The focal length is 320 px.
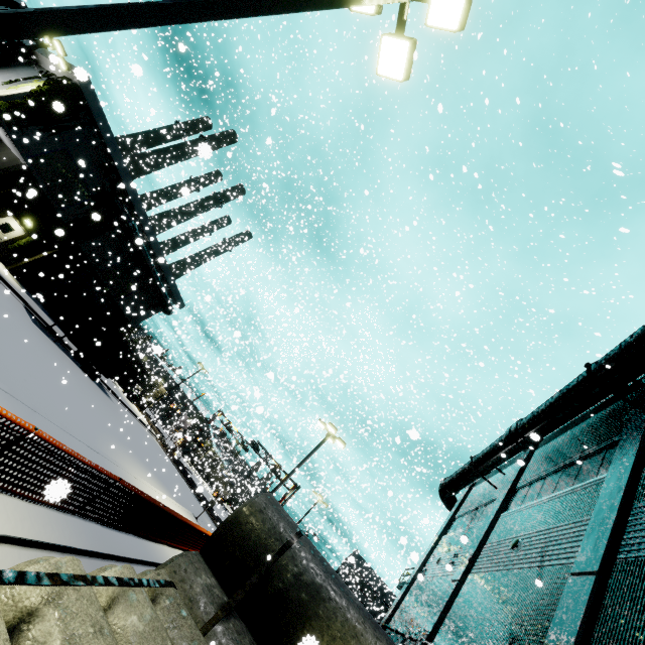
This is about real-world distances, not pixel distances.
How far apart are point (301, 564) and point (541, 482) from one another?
39.3 ft

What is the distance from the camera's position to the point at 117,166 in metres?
24.7

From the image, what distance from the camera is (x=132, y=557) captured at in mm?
9000

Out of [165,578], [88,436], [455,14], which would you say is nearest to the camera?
[165,578]

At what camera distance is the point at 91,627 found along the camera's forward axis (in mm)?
2273

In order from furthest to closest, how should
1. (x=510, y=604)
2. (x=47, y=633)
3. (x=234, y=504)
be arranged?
(x=234, y=504)
(x=510, y=604)
(x=47, y=633)

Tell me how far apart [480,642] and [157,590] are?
1023cm

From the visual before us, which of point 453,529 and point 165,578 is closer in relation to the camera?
point 165,578

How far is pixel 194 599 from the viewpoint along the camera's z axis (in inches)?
213

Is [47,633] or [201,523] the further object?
[201,523]

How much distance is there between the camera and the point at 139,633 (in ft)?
9.61

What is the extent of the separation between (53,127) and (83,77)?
24359mm

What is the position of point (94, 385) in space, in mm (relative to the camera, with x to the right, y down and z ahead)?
(-18359, 5066, 25938)

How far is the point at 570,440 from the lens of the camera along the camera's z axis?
13.4m

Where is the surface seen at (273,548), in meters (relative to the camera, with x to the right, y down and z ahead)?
(-1.00, 4.61, 6.57)

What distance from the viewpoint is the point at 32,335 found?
18.3 m

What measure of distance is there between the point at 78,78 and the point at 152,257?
1216 inches

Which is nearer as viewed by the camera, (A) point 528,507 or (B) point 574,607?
(B) point 574,607

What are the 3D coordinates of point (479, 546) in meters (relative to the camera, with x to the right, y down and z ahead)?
(6.66, 9.53, 13.71)

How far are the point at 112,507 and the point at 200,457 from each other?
79.4 metres

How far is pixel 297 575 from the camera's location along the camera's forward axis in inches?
249

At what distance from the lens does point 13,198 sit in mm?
22266

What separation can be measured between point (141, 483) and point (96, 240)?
2108cm
